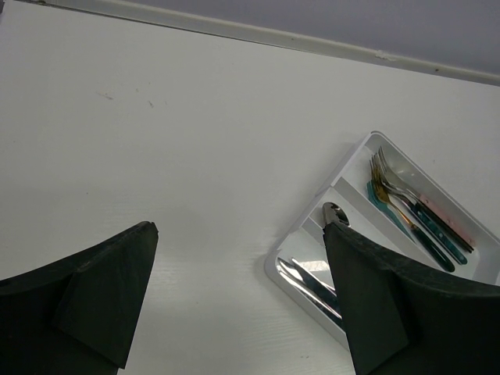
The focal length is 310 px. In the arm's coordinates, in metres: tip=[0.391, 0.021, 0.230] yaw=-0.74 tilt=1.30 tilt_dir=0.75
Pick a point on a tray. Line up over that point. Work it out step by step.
Tray: pixel (308, 226)
Going straight down, the gripper lands at: (194, 279)
Gap right in the image ≈ 0.141 m
Gap up in the image ≈ 0.069 m
Image right, in the arm's axes = (cos(yaw), sin(yaw)) = (cos(-0.74), sin(-0.74)) = (0.738, -0.674)
Image up, in the arm's axes = (-sin(yaw), cos(yaw)) = (0.674, 0.738)
Move = gap right · image right + gap up · image up = 0.141 · (0.738, -0.674) + 0.069 · (0.674, 0.738) = (0.151, -0.044) m
New position = tip + move = (0.391, 0.021) + (0.151, -0.044) = (0.542, -0.023) m
Distance to move = √(0.151² + (-0.044)²) = 0.157 m
Lined up before the move (within 0.02 m)? 0.157 ≥ 0.02, so no
